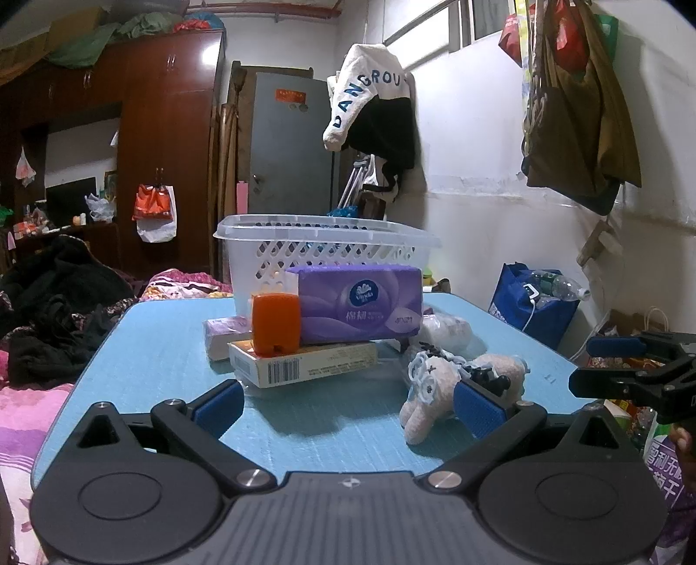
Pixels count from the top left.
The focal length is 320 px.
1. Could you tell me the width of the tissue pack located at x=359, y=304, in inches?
2.6 in
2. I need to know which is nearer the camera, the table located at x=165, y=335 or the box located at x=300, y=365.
the box
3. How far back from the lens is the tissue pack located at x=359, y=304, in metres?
0.282 m
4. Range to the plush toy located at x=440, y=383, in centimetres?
21.2 cm
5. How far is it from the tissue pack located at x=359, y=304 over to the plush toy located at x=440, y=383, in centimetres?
10.3 cm
